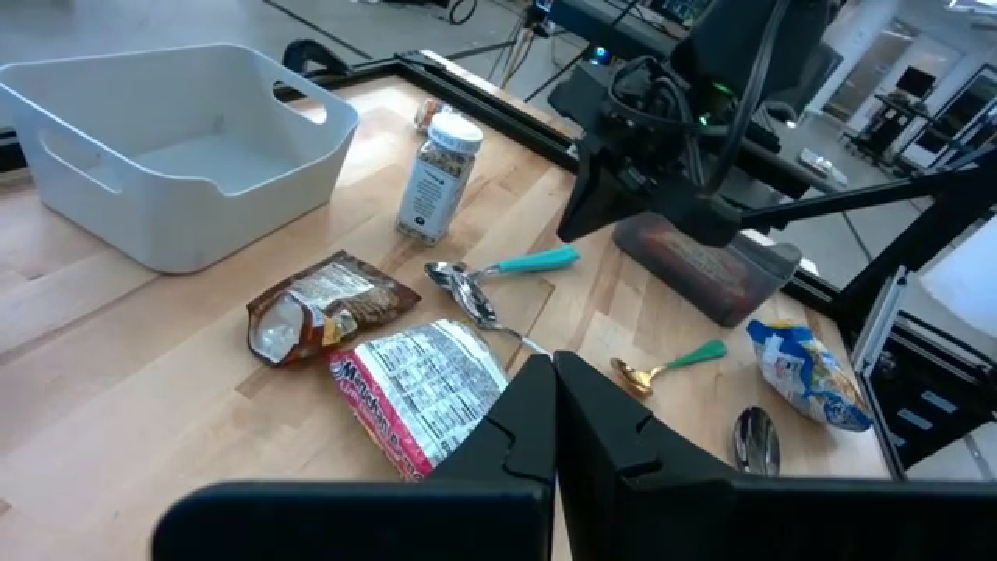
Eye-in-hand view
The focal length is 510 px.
If this photo were rotated 180 degrees, which would then sit nearer the top edge, the red-and-white packet at pixel (x=421, y=379) or the spice jar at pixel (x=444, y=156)?
The red-and-white packet.
Suppose a cable pulls the red-and-white packet at pixel (x=421, y=379) and the spice jar toward the lens at the same speed. Does the spice jar arrive first?
No.
Does reaching the red-and-white packet at pixel (x=421, y=379) with the camera take a longer move than reaching the spice jar?
No.
